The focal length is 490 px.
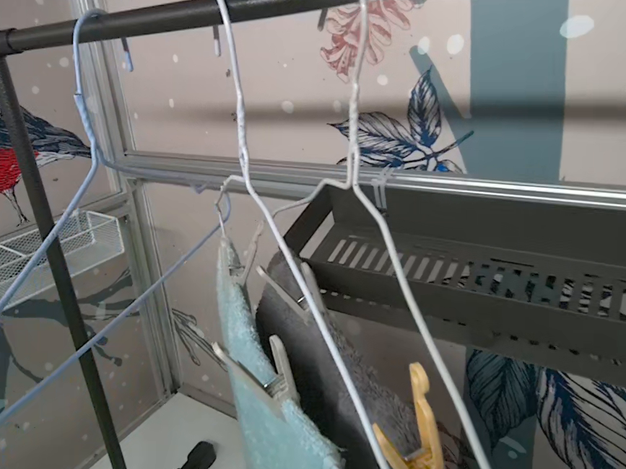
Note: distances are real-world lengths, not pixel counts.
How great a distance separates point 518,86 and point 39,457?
32.71 inches

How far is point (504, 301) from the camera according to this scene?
1.239 ft

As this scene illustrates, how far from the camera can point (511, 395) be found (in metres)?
0.60

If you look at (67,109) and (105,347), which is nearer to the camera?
(67,109)

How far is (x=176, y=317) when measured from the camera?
2.936ft

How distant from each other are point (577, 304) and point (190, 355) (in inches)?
26.70

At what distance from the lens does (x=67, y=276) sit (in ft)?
1.60

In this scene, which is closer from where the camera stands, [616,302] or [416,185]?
[616,302]

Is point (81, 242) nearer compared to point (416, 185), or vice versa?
point (416, 185)

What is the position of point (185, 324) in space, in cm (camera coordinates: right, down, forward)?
(-24.2, 15.8, 88.9)

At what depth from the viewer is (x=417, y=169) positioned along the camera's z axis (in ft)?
1.88

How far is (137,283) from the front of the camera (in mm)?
863

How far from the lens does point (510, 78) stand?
49.6 cm

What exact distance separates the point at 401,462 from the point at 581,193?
315 millimetres

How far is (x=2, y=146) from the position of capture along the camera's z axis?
2.109 feet

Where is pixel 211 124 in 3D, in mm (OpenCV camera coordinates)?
(-150, -148, 696)

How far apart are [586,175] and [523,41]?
13.2cm

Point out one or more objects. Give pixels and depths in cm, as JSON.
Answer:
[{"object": "tan clothespin", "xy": [426, 460], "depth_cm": 24.0}]
